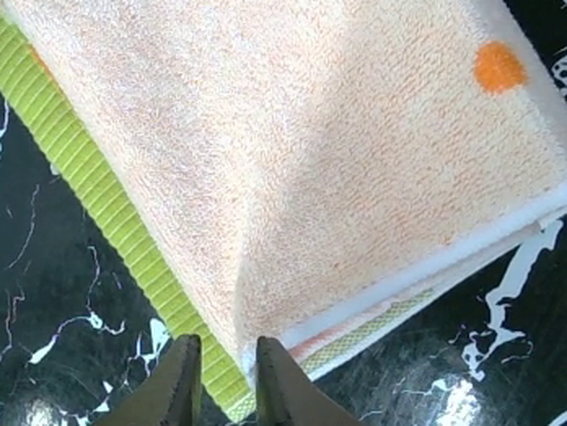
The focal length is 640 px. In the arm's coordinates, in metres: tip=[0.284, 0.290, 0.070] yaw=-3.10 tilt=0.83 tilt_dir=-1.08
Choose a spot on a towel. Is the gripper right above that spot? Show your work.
Towel: pixel (323, 116)
Where the gripper would land: (266, 330)
Offset right in the image ≈ 0.014 m
Offset up in the image ≈ 0.055 m
Image right, in the arm's axes = (cos(yaw), sin(yaw)) = (cos(-3.10), sin(-3.10)) = (-0.999, -0.042)
Image up, in the arm's axes = (-sin(yaw), cos(yaw)) = (0.042, -0.999)
Move = offset right × image right + offset up × image up = 0.014 × (-0.999, -0.042) + 0.055 × (0.042, -0.999) = (-0.012, -0.056) m
New position = tip + move = (0.284, 0.290) + (-0.012, -0.056) = (0.272, 0.234) m
Length of the move = √((-0.012)² + (-0.056)²) = 0.057 m
Lined up (within 0.02 m)? 0.057 ≥ 0.02, so no
